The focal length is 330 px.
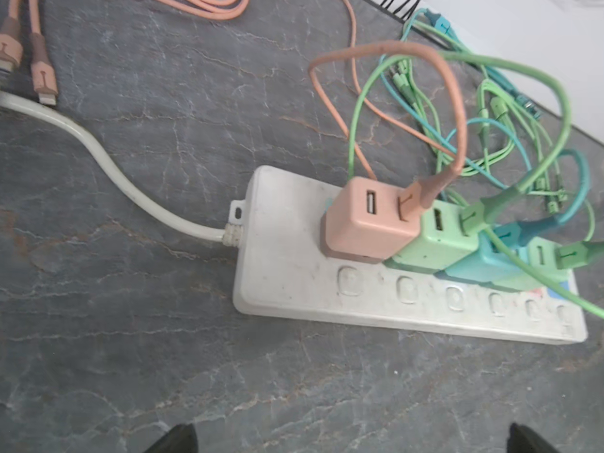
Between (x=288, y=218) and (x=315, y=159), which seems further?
(x=315, y=159)

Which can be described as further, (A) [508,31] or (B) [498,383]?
(A) [508,31]

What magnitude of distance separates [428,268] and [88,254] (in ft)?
0.613

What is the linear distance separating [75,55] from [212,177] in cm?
9.7

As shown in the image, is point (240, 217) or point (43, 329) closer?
point (43, 329)

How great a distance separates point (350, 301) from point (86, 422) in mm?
133

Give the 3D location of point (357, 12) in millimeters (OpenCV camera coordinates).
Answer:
(58, -198, 336)

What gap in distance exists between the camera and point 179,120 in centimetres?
22.6

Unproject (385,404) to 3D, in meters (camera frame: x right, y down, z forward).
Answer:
(0.055, 0.109, 0.199)

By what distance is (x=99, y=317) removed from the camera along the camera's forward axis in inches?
6.78

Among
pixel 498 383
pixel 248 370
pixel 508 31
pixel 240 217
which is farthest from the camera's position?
pixel 508 31

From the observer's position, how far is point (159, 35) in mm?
245

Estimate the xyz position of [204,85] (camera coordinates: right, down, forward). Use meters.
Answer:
(-0.064, -0.089, 0.242)

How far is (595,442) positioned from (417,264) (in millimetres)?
260

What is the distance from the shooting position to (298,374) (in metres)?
0.189

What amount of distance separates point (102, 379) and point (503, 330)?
0.811ft

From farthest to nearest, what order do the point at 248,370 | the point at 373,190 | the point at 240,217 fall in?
the point at 240,217 → the point at 248,370 → the point at 373,190

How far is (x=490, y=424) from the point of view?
21.7 cm

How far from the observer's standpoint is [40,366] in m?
0.159

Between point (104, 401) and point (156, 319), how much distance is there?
3.9 centimetres

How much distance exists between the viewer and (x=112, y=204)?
194 millimetres

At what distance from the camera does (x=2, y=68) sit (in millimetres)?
195

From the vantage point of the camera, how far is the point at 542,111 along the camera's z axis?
1.425 ft
